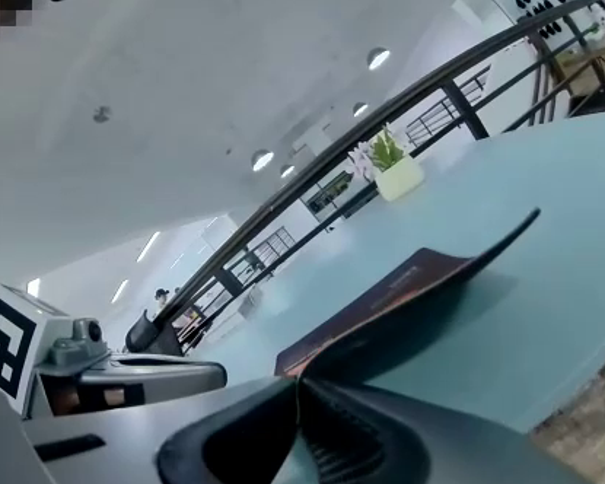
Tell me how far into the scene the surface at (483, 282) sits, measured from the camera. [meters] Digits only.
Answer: 0.138
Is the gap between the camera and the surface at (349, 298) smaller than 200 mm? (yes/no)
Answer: No
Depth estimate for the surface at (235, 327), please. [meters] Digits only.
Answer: 0.600
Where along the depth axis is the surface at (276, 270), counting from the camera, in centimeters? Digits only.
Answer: 102.0
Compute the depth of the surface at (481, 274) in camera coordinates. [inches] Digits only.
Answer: 5.7
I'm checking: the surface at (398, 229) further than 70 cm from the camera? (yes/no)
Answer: No
